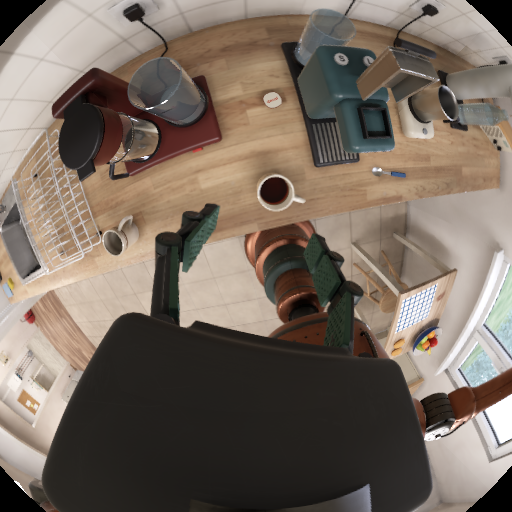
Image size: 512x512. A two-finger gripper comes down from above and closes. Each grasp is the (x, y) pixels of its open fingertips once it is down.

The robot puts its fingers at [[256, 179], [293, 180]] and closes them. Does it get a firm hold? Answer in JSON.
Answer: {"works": true}

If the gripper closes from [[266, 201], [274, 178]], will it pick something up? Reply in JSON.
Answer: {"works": false, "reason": "too_narrow"}

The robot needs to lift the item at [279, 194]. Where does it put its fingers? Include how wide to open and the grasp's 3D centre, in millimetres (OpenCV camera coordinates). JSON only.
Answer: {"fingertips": [[265, 208], [275, 170]], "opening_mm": 90, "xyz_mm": [32, -146, 423]}

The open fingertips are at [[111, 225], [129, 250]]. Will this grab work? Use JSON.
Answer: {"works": true}

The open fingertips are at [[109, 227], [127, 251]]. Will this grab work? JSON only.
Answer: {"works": true}

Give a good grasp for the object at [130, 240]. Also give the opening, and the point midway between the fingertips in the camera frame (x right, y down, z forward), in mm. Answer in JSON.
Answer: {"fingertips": [[112, 224], [129, 250]], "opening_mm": 90, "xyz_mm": [-374, -51, 463]}

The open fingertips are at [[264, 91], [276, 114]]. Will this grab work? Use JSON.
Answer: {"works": true}

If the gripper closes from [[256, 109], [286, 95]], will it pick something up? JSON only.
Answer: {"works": false, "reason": "blocked"}

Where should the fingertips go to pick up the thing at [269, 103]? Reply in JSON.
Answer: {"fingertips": [[258, 98], [284, 106]]}

